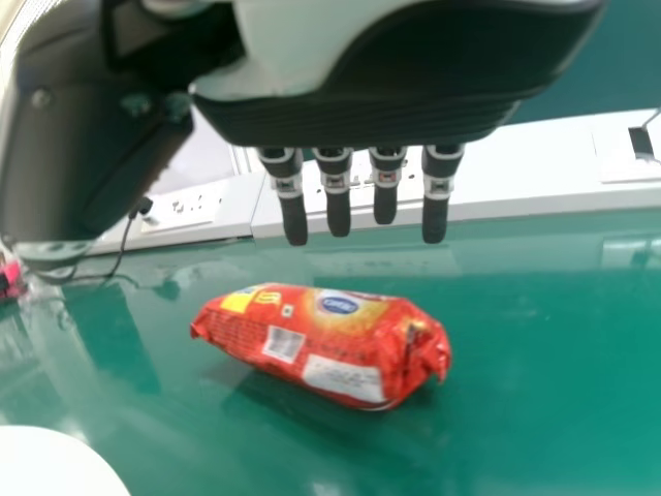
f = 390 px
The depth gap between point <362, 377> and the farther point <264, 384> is 6 cm.
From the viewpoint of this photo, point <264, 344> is 18 cm away.
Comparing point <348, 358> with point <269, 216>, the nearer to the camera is point <348, 358>.
